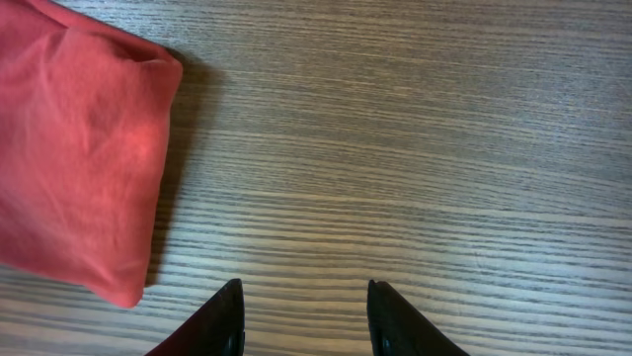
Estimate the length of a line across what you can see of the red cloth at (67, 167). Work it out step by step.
Real size ≈ 15.7 cm
Edges: (49, 276), (93, 20)
Size in the image = √((93 − 49)² + (276 − 20)²) = 260 px
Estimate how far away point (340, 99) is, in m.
0.173
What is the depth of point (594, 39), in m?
0.152
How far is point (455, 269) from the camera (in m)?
0.195
